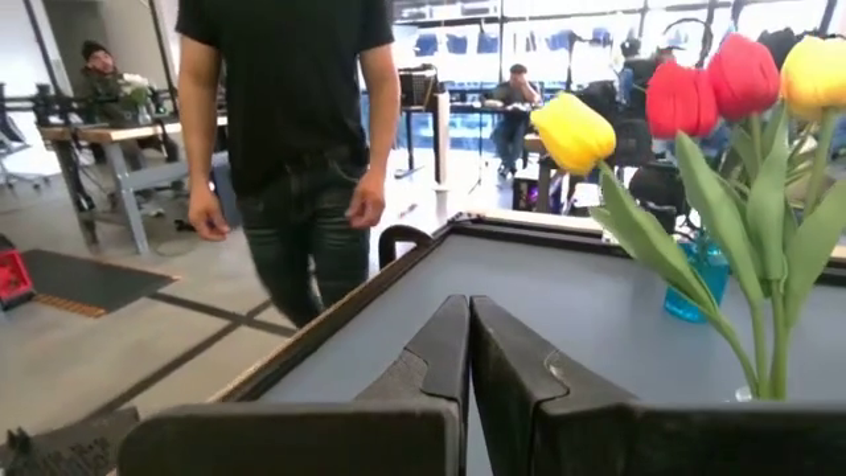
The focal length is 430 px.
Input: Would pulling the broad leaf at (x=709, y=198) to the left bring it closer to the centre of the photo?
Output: yes
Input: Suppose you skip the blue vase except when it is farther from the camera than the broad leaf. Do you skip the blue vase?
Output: no
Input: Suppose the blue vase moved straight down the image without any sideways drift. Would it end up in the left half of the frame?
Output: no
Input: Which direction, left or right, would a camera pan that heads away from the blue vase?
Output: left
